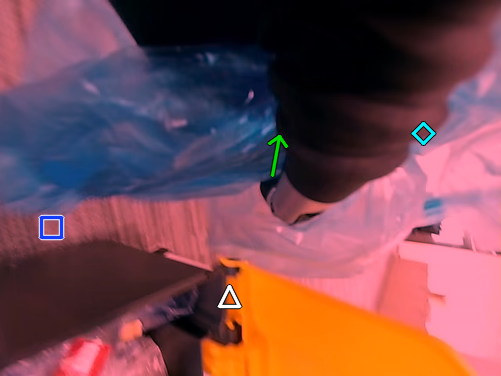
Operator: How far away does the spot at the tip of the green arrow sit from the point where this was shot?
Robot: 64mm
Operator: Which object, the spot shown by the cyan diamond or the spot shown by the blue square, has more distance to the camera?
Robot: the spot shown by the blue square
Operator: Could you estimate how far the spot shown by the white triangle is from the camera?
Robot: 359mm
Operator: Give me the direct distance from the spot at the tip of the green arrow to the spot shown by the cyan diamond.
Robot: 32mm
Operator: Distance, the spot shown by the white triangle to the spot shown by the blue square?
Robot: 419mm
